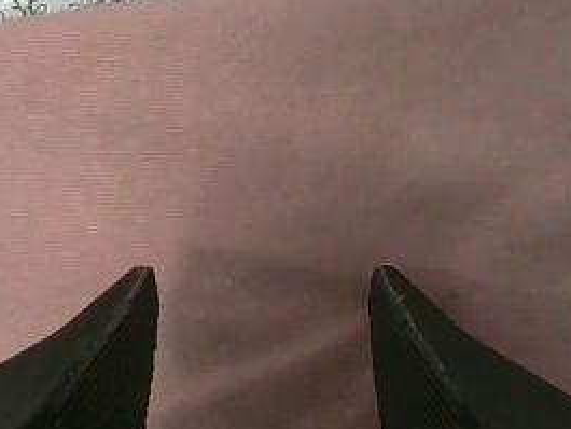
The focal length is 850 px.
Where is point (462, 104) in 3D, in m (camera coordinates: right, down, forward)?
(0.029, -0.018, 0.140)

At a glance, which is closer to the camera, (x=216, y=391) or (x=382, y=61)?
(x=382, y=61)

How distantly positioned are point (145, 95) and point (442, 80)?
2.27 inches

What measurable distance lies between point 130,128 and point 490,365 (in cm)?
9.2

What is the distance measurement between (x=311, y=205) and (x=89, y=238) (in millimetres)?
49

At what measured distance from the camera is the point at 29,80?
0.173m

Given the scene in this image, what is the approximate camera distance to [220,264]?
0.162 meters

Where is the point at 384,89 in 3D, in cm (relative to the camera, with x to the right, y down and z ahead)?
(1.7, -2.1, 14.5)

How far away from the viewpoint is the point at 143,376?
13.3 centimetres

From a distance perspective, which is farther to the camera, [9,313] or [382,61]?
[9,313]

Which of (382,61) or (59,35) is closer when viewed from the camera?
(382,61)

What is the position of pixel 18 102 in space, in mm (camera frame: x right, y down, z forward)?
(-56, -23, 175)

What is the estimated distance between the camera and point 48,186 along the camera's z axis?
17.5 centimetres

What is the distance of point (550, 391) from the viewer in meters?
0.093

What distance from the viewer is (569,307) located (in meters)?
0.139

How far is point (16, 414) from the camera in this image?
83mm

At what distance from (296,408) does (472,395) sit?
0.075 meters

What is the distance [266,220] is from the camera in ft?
0.513

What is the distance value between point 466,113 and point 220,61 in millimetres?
46

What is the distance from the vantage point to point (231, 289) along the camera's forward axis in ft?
0.531

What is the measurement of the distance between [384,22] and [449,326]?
56 mm
